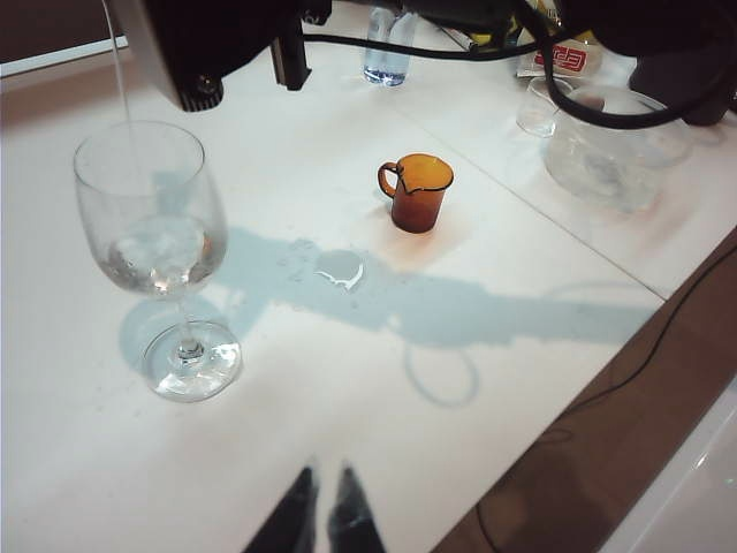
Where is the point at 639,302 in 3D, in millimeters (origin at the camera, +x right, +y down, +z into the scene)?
(262, 25, 528)

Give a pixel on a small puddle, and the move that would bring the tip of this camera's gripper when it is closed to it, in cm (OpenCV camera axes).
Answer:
(340,267), offset (-2.8, -4.8, 41.2)

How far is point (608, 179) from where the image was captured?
2.019 ft

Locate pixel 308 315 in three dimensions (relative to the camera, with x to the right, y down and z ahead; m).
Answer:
(-0.063, 0.033, 0.467)

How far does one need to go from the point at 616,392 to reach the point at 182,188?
1.038 meters

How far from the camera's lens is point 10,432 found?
370 mm

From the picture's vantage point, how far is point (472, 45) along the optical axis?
808mm

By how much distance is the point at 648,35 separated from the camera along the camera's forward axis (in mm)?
221

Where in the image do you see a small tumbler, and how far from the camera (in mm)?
[538, 105], 744 mm

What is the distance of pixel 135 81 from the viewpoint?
25.98 inches

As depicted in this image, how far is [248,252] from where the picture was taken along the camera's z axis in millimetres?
504

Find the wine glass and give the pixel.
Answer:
[154,230]

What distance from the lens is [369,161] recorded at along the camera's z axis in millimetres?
619

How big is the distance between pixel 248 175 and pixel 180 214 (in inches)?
12.05

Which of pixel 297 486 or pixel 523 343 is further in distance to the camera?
pixel 523 343

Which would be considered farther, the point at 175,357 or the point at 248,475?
the point at 175,357

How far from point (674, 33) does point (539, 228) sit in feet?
1.204

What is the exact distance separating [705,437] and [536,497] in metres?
0.544

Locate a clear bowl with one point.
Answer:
(616, 150)

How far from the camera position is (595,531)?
2.932 feet

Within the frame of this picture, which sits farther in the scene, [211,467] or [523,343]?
[523,343]
